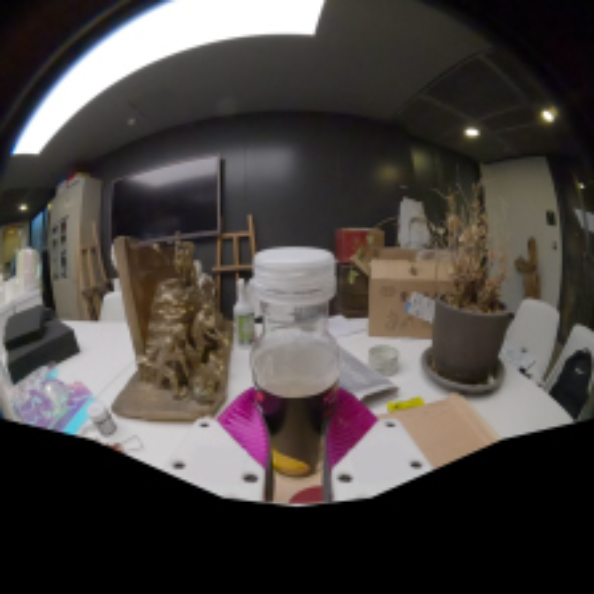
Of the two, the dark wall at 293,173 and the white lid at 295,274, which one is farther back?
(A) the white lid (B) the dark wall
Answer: B
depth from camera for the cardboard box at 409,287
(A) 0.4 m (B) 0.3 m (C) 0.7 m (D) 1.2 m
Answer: C
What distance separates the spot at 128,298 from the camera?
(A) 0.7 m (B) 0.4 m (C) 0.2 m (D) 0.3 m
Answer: B
